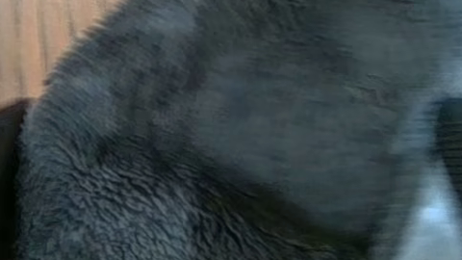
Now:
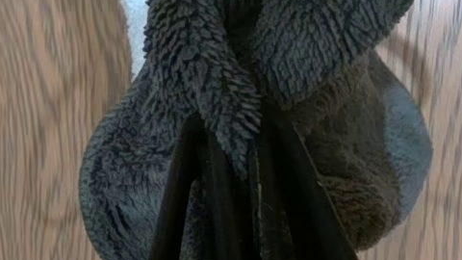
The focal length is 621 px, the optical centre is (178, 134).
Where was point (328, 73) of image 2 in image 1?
moved
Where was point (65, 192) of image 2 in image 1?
out of view
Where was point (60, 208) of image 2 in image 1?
out of view
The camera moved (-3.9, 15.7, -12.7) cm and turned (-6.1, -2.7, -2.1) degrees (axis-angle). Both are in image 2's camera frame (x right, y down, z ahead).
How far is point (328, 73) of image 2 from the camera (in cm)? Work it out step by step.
Same point in image 1: it moved, so can't triangulate
Estimated depth ≈ 12.4 cm
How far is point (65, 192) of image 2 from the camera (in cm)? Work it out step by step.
Same point in image 1: out of view, so can't triangulate
Estimated depth ≈ 37.9 cm
